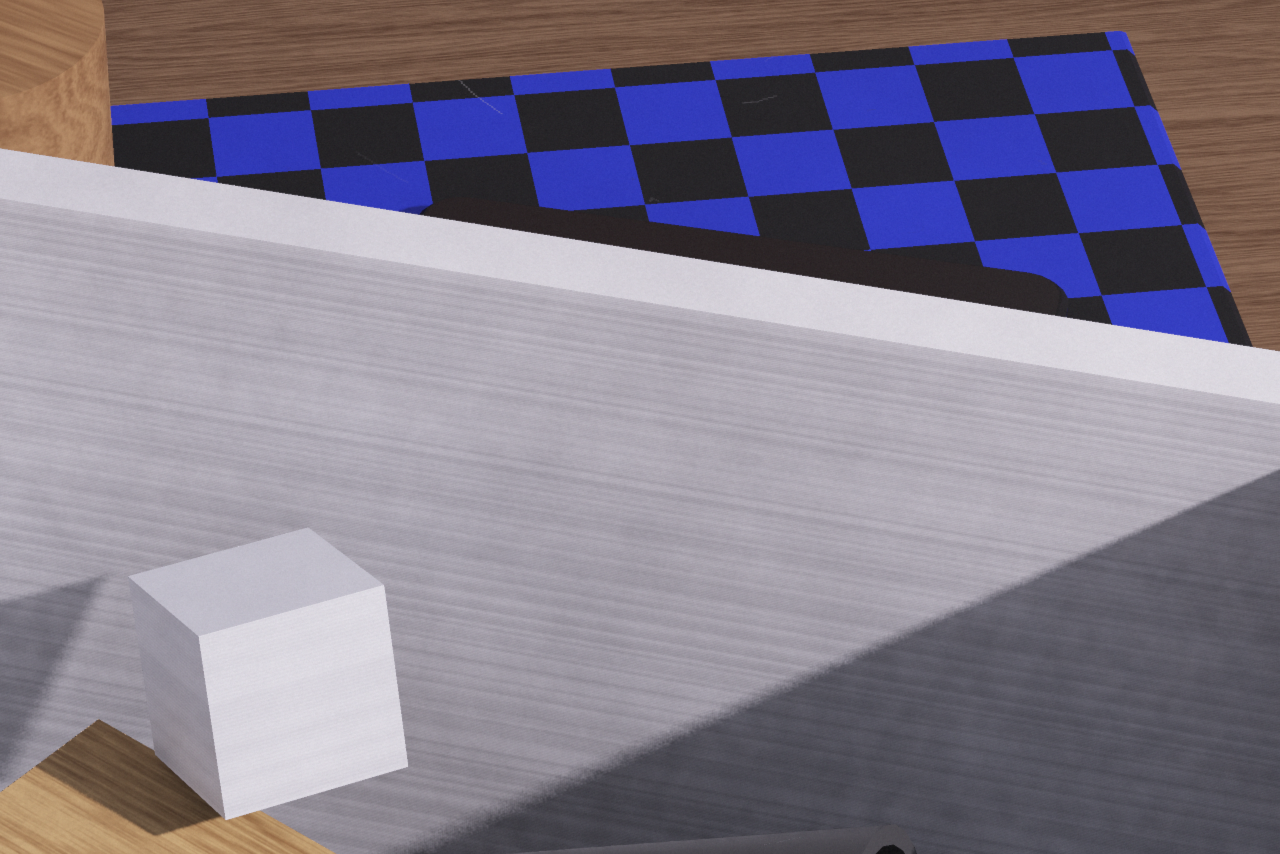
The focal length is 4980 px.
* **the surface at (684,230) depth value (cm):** 107
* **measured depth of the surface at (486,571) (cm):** 82
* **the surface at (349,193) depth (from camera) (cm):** 109
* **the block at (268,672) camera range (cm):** 78
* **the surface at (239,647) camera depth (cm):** 77
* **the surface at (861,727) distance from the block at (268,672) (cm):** 11
